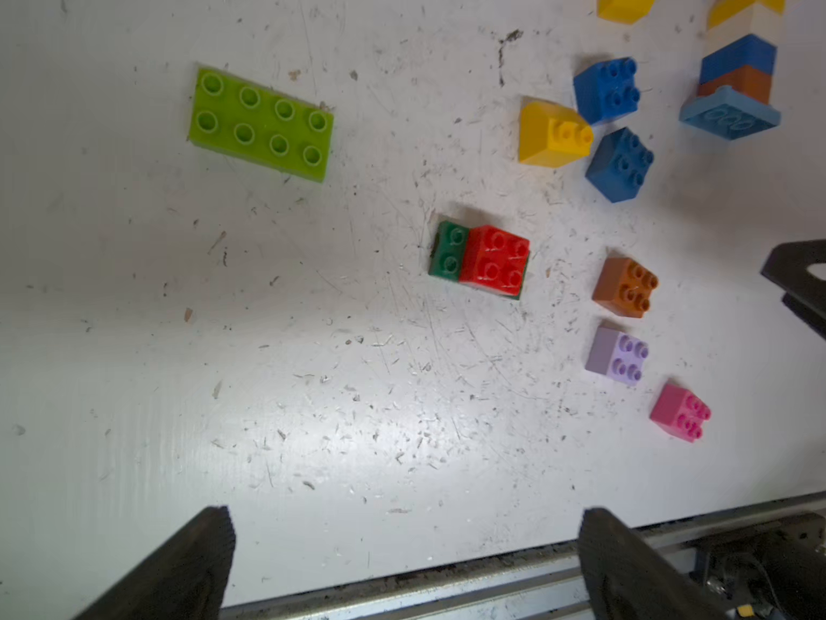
Can I get the width of the lime oblong lego at (260, 124) (cm)? Digits only.
Answer:
3.4
Estimate depth: the lime oblong lego at (260, 124). (Unit: cm) Digits only.
Answer:
17.5
